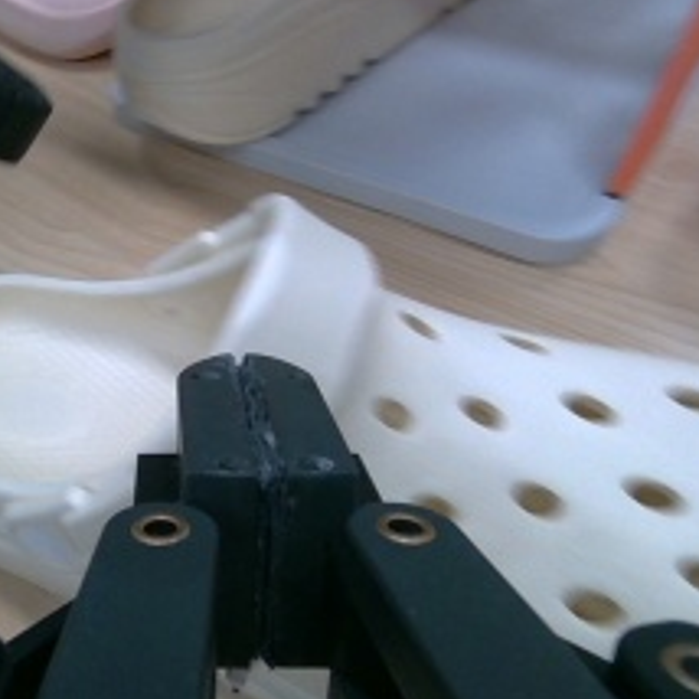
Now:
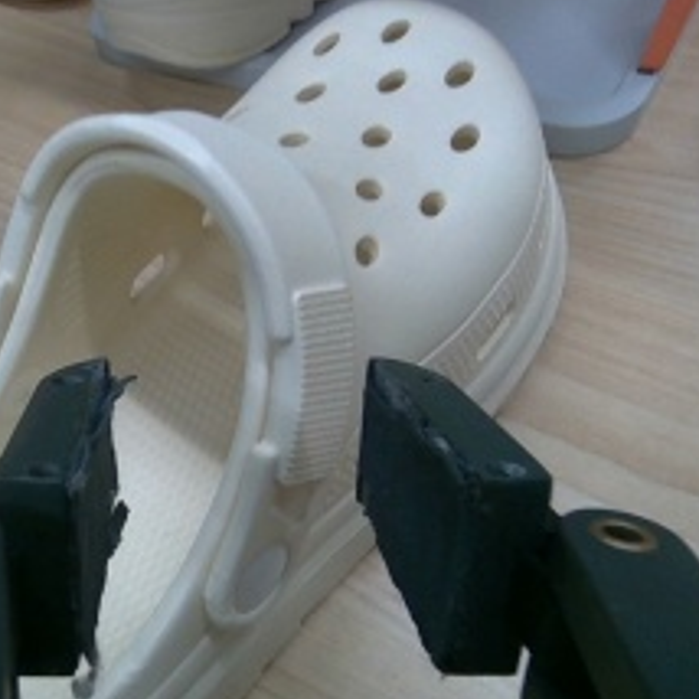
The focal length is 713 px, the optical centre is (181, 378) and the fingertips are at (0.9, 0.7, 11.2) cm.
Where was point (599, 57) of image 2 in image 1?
[572, 178]
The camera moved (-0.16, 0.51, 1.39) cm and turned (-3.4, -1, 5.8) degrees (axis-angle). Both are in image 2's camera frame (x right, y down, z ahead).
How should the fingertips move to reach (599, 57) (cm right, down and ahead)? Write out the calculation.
Same point in image 1: (572, 178)
Lens distortion: small
Corrected for the turn = (572, 178) rotated by (3.4, 1, -5.8) degrees = (571, 89)
Disparity in y = 89 − 57 = 32 px
Pixels from centre = 89 − 378 = -289 px
Depth = (focal length × move down − pixels from centre × move ahead) / disparity = (713 × 0.51 − (-289) × 1.39) / 32 = (363.63 − (-401.71)) / 32 = 765.34 / 32 = 23.9 cm
Right of the camera ≈ 14.2 cm
Down from the camera ≈ -10.9 cm
Offset = (right, down, depth) − fingertips = (14.2, -10.9, 23.9) − (0.9, 0.7, 11.2) = (13.3, -11.6, 12.7) cm
Would closing now pinch that exact spot? no
